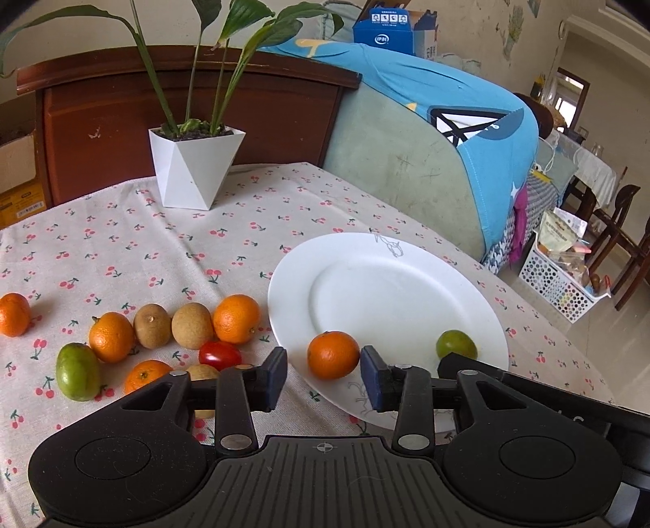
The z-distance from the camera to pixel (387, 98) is 0.40 m.
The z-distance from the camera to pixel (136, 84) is 0.22 m.
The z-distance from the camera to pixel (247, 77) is 0.31 m.
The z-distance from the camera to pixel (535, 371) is 0.23 m.
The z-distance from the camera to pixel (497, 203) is 0.35 m.
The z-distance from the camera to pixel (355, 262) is 0.28 m.
